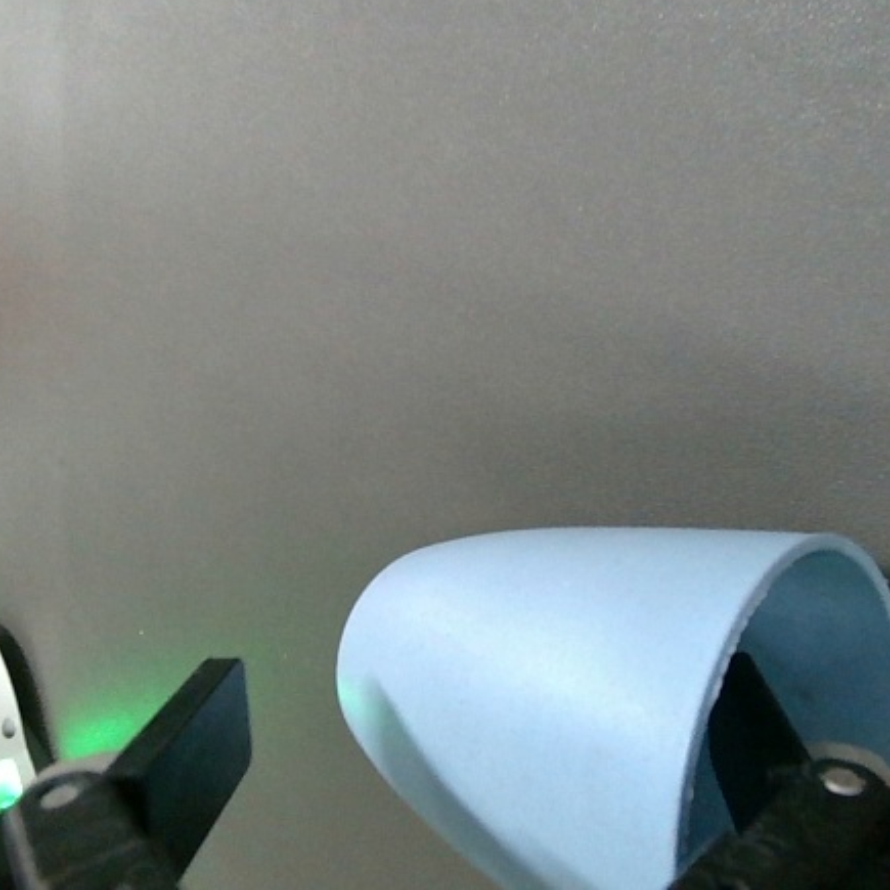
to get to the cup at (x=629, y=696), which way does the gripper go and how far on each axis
Should be 2.4cm right, 2.6cm up and 5.0cm back.
